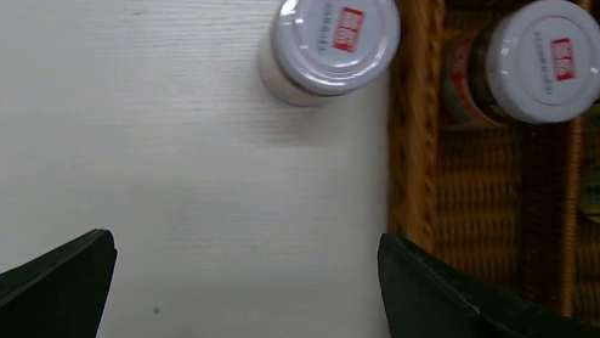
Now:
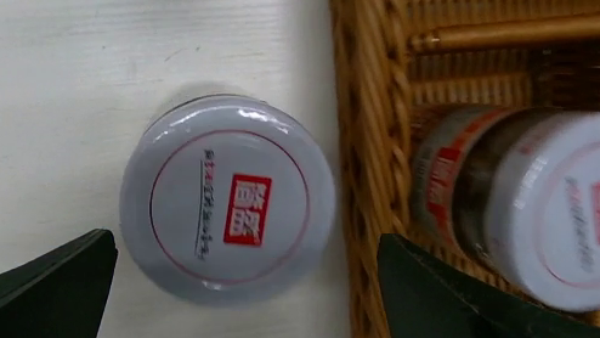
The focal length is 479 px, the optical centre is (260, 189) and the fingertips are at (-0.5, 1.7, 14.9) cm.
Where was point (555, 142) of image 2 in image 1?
[526, 12]
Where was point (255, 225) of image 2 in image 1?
[352, 39]
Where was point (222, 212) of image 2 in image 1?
[334, 27]
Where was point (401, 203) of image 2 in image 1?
[434, 77]
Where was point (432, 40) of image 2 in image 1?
out of view
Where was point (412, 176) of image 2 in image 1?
[441, 61]
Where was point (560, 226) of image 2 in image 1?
[532, 67]
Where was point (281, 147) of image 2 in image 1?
out of view
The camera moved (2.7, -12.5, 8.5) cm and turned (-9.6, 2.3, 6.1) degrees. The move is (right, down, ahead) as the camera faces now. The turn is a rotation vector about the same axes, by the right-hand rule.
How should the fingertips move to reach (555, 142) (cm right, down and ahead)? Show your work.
Same point in image 1: (526, 12)
Lens distortion: small
Corrected for the turn = (526, 12) rotated by (9.6, -2.3, -6.1) degrees = (497, -110)
Disparity in y = -110 - 142 = -252 px
Pixels from centre = -110 - 189 = -299 px
Depth = (focal length * move down - pixels from centre * move ahead) / disparity = (479 * (-12.5) - (-299) * 8.5) / (-252) = (-5987.5 - (-2541.5)) / (-252) = -3446 / (-252) = 13.7 cm
Right of the camera = (x - centre x) * depth / focal length = (555 - 260) * 13.7 / 479 = 8.4 cm
Down from the camera = (y - centre y) * depth / focal length = (142 - 189) * 13.7 / 479 = -1.3 cm
From the fingertips = (right, down, depth) - fingertips = (8.4, -1.3, 13.7) - (-0.5, 1.7, 14.9) = (8.9, -3.0, -1.2) cm
Would the fingertips close on that exact spot? no
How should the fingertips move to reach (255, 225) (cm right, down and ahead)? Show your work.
Same point in image 1: (352, 39)
Lens distortion: small
Corrected for the turn = (352, 39) rotated by (9.6, -2.3, -6.1) degrees = (316, -62)
Disparity in y = -62 - 225 = -287 px
Pixels from centre = -62 - 189 = -251 px
Depth = (focal length * move down - pixels from centre * move ahead) / disparity = (479 * (-12.5) - (-251) * 8.5) / (-287) = (-5987.5 - (-2133.5)) / (-287) = -3854 / (-287) = 13.4 cm
Right of the camera = (x - centre x) * depth / focal length = (255 - 260) * 13.4 / 479 = -0.1 cm
Down from the camera = (y - centre y) * depth / focal length = (225 - 189) * 13.4 / 479 = 1.0 cm
From the fingertips = (right, down, depth) - fingertips = (-0.1, 1.0, 13.4) - (-0.5, 1.7, 14.9) = (0.4, -0.7, -1.5) cm
Would the fingertips close on that exact spot? maybe
